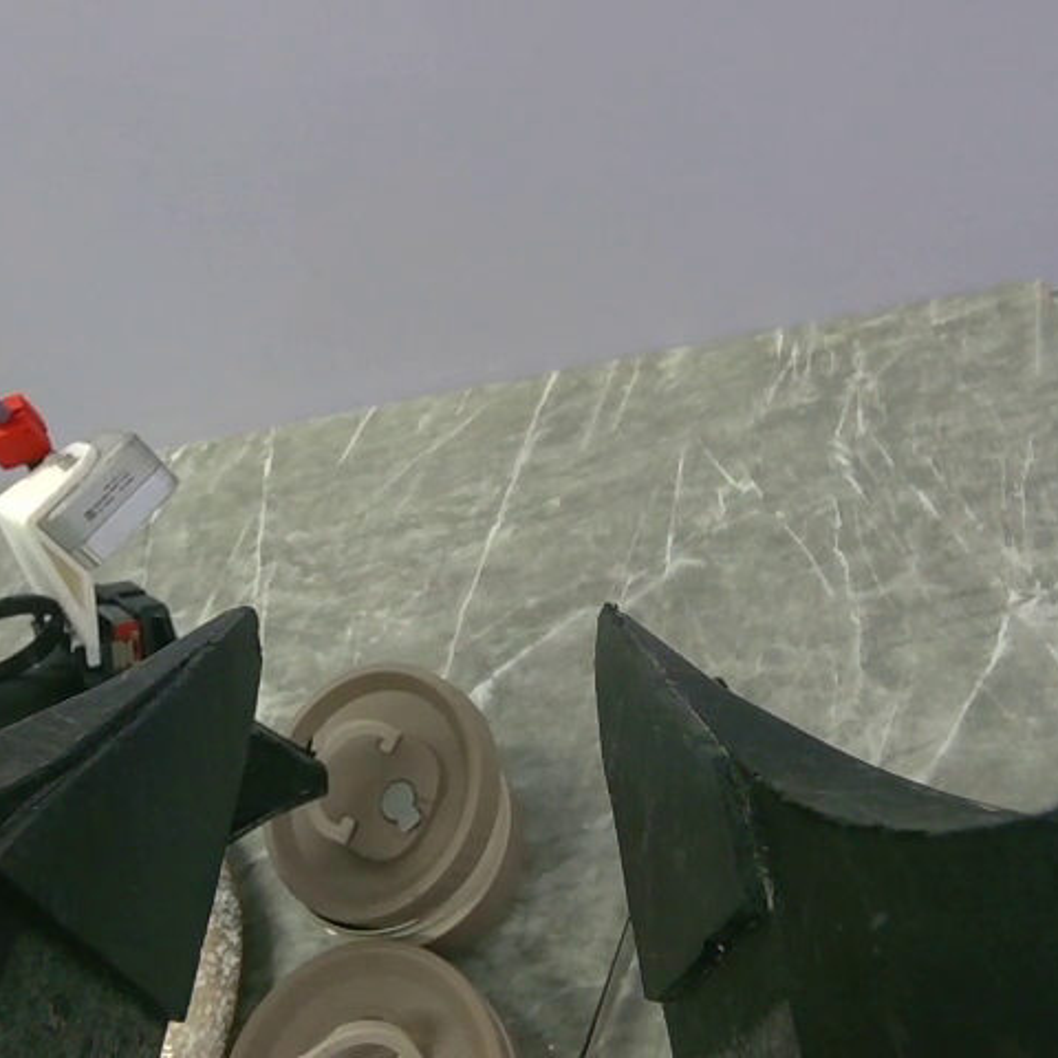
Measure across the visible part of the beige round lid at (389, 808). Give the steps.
Actual size ≈ 11.3 cm
Edge pixels: (359, 929), (425, 673)
Apparent size = sqrt((425 - 359)^2 + (929 - 673)^2) = 264 px
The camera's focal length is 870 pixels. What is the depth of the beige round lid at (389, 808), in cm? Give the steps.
Distance = focal length * actual size / apparent size = 870 * 11.3 / 264 = 37.2 cm
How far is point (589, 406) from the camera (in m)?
0.620
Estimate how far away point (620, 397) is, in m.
0.617
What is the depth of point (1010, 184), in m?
0.521
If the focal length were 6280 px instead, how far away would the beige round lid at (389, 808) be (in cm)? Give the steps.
Distance = focal length * actual size / apparent size = 6280 * 11.3 / 264 = 268.8 cm
